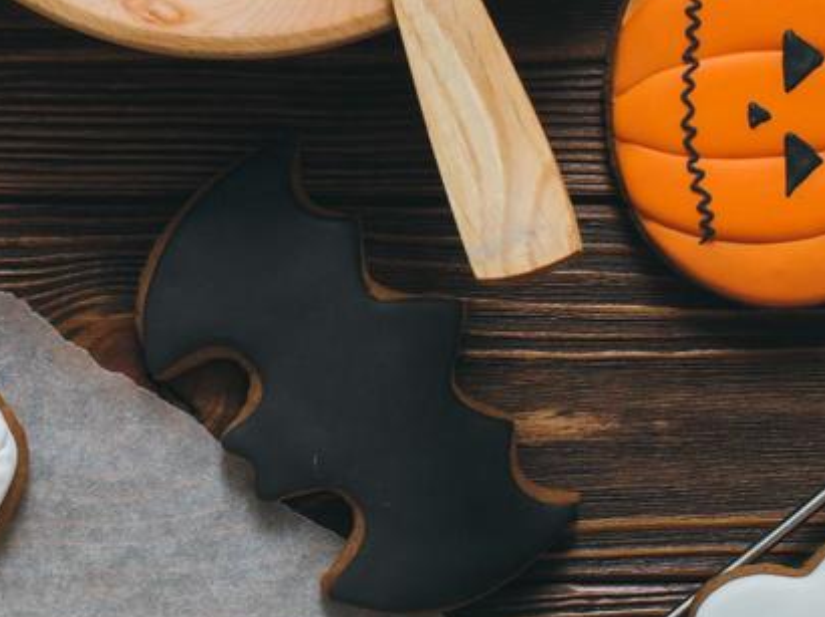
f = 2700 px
object length the black icing bat cookie @ 345,394: 11.7 centimeters
